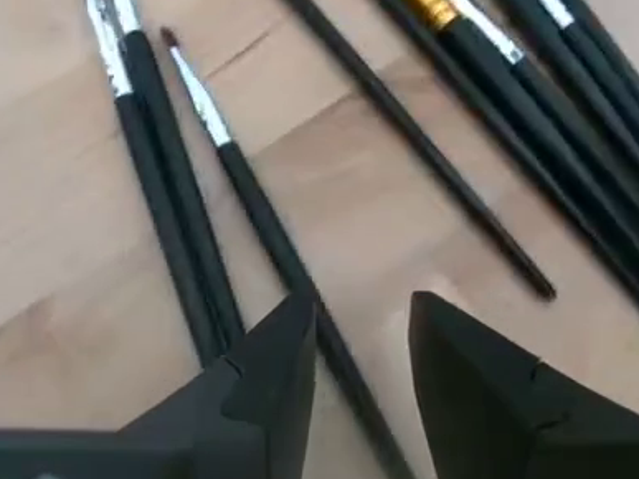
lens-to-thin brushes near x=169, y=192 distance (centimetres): 13
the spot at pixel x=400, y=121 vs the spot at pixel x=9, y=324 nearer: spot at pixel x=9, y=324
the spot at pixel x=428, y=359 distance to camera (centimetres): 9
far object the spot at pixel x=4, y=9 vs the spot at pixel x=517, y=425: spot at pixel x=4, y=9
